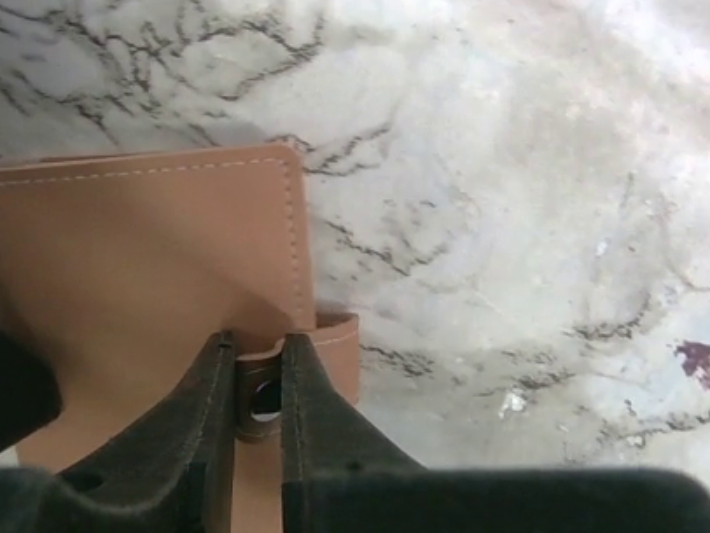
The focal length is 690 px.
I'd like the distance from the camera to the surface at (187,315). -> Around 0.147 m.
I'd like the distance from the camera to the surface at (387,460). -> Around 0.082 m.
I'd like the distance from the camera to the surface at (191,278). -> Around 0.143 m.
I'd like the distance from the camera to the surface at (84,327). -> Around 0.149 m.
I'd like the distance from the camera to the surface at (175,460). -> Around 0.080 m.
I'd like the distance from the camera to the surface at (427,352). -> Around 0.175 m.
